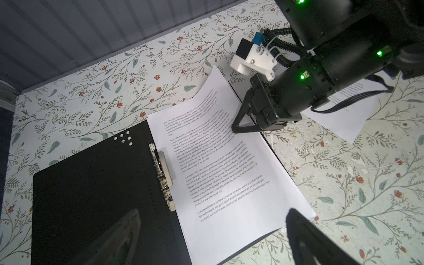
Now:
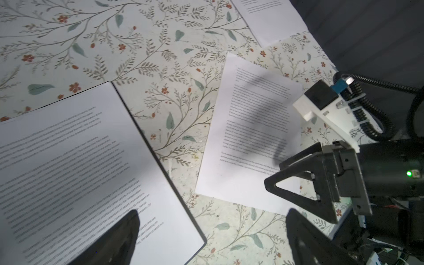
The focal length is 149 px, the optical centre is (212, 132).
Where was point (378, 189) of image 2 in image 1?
moved
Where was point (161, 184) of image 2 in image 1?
[266, 152]
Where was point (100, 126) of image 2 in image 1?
[222, 109]
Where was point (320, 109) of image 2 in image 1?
moved
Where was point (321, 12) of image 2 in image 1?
out of view
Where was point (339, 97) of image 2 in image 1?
moved
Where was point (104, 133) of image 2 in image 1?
[225, 113]
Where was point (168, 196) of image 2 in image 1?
[272, 162]
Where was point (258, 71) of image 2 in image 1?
hidden
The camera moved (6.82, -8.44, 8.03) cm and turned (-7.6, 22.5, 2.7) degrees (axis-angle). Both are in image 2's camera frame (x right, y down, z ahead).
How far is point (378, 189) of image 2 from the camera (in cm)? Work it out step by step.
In image 1: it moved, so can't triangulate
Depth ≈ 16.1 cm
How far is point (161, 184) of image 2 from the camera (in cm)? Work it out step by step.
In image 1: (266, 152)
Lens distortion: small
With the camera's turn undone = (266, 152) rotated by (7.6, -22.5, -2.7) degrees = (205, 130)
Shift in y = 130 - 184 = -54 px
Pixels from centre = 130 - 132 = -2 px
Depth = (focal length * move down - pixels from centre * move ahead) / shift = (149 * (-8.44) - (-2) * 8.03) / (-54) = (-1257.56 - (-16.06)) / (-54) = -1241.5 / (-54) = 23.0 cm
